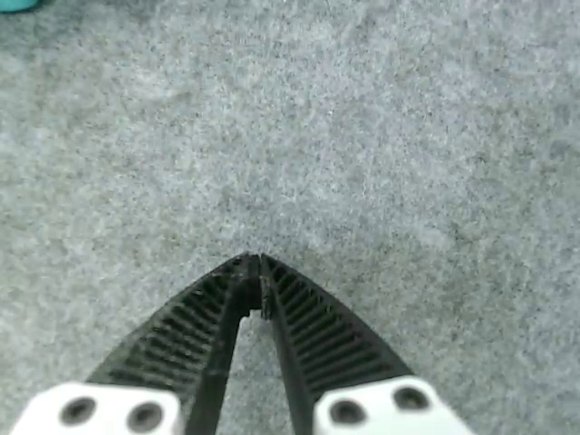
Weighing the spot at pixel x=348, y=135 against the spot at pixel x=319, y=304 for camera distance, the nearer is the spot at pixel x=319, y=304.
Depth-wise, the spot at pixel x=392, y=308 exceeds the spot at pixel x=210, y=370 by eight centimetres.
As far as I can tell, the spot at pixel x=367, y=35 is seventeen centimetres from the camera.
The spot at pixel x=392, y=308 and the spot at pixel x=233, y=188 are eight centimetres apart.
The spot at pixel x=481, y=201 has a depth from the camera of seventeen centimetres.
The spot at pixel x=233, y=188 is at a depth of seventeen centimetres.
